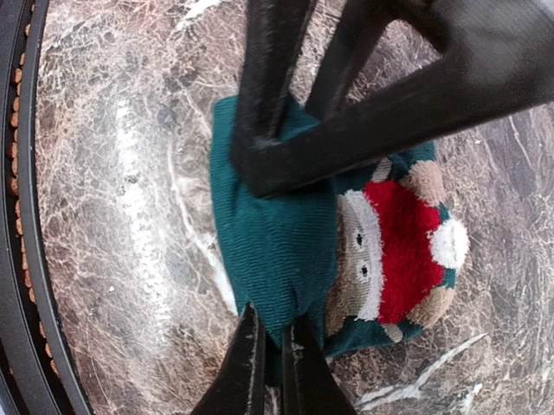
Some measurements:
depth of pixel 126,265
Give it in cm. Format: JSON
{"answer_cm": 9.7}

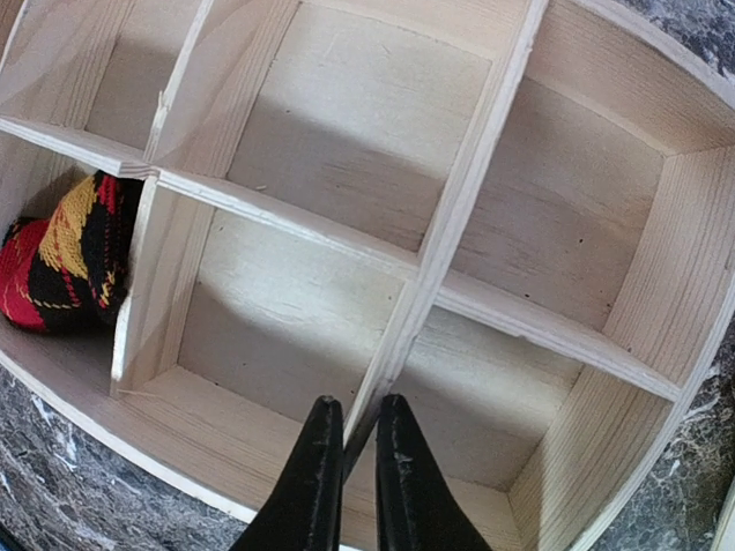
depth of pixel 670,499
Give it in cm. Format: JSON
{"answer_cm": 13.8}

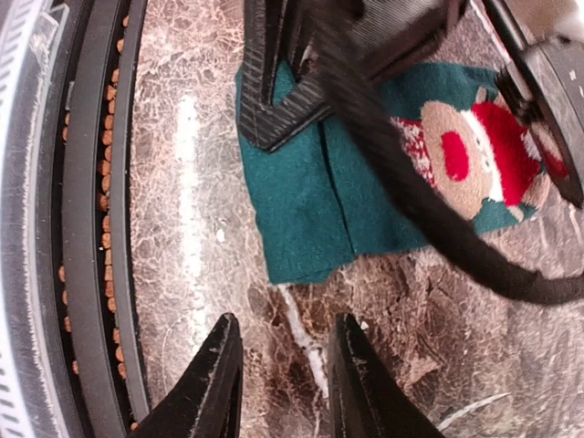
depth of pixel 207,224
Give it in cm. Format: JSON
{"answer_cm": 12.8}

